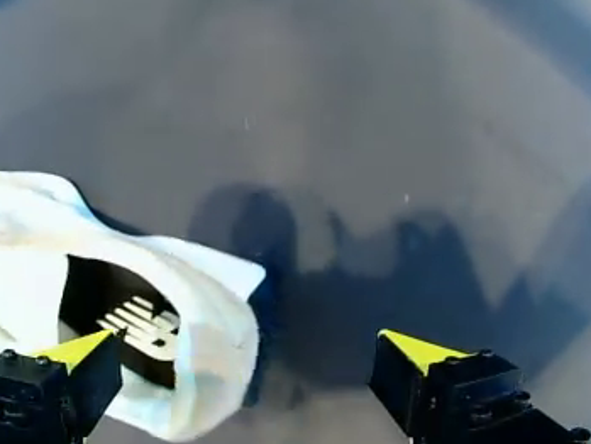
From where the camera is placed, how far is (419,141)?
23.7 cm

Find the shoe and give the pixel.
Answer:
[33, 270]

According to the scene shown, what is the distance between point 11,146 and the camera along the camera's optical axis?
0.724 ft

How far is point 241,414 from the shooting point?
22.1cm

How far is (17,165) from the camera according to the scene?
0.723 ft

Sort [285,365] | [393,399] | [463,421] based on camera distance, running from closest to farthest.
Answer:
[463,421] → [393,399] → [285,365]

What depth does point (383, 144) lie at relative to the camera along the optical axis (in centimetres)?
23.5

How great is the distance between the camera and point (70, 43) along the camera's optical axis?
0.226 metres

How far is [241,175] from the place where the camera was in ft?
0.752

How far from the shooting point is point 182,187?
0.744 ft

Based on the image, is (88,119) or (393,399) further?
(88,119)

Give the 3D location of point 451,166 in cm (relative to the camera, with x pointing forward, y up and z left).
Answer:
(23.7, 3.7, -11.2)

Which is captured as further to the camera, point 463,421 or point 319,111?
point 319,111

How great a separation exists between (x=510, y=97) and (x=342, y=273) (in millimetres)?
199

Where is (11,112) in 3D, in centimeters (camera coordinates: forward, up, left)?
(22.2, 9.1, 23.8)

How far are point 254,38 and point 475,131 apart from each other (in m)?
0.177

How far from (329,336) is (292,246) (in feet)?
0.211

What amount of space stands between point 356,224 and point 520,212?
136 millimetres
